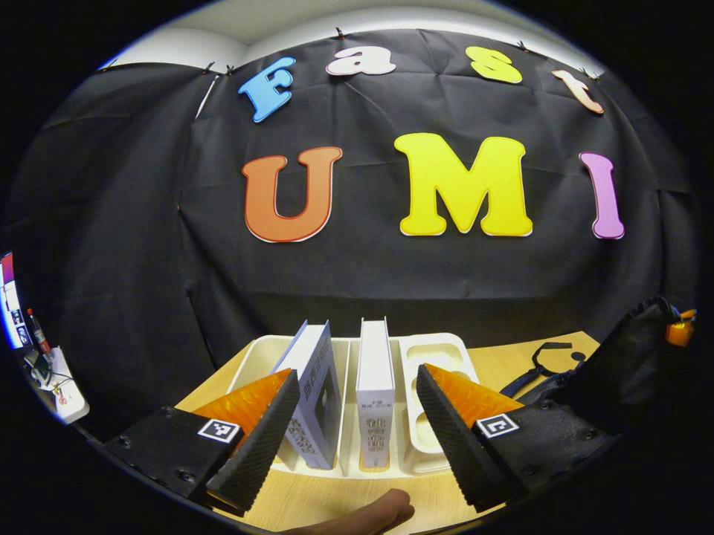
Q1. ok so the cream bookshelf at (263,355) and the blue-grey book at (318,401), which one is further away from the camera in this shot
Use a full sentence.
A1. Between the cream bookshelf at (263,355) and the blue-grey book at (318,401), the greater distance from the camera belongs to the cream bookshelf.

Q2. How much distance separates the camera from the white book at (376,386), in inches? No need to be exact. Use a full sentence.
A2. The white book at (376,386) has a depth from the camera of 7 inches.

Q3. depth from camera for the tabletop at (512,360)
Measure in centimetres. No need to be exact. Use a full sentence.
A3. Seen from the camera, the tabletop at (512,360) lies at a depth of 47 centimetres.

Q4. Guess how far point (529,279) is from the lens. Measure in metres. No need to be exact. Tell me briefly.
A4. From the lens, point (529,279) is about 0.48 metres away.

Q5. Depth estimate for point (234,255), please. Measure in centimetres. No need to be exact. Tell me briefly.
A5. The z-distance from the camera to point (234,255) is 61 centimetres.

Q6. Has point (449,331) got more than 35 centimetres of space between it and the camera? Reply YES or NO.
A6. YES

